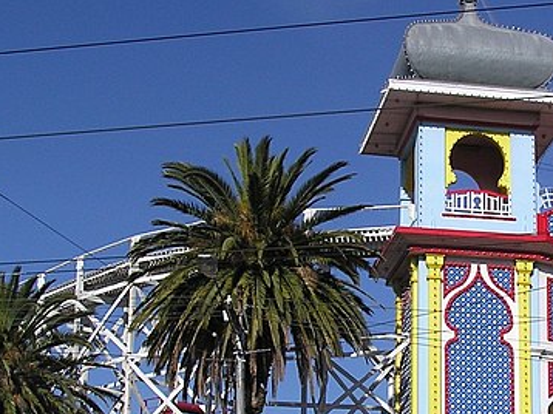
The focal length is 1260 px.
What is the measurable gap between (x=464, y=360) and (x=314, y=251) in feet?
16.6

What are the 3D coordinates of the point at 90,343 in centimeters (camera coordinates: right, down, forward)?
(-637, 472, 4403)

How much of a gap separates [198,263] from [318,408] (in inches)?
278

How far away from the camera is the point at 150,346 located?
33716mm

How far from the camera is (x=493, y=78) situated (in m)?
36.0

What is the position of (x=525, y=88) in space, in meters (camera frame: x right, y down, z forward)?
(7.14, -3.40, 35.94)

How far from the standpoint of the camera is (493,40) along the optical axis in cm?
3609

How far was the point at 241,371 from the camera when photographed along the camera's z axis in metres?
25.0

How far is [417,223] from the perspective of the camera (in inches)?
1376

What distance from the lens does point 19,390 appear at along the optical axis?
36732mm

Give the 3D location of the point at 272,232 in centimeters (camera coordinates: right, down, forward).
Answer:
(-9, 67, 3336)

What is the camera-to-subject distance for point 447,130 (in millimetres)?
36187

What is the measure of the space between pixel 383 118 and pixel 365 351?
22.8 feet

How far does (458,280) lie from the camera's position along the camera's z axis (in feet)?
113

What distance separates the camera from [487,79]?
36.0 metres

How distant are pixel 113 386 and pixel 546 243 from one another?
1691cm

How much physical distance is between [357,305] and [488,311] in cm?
374

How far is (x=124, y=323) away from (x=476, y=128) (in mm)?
15448
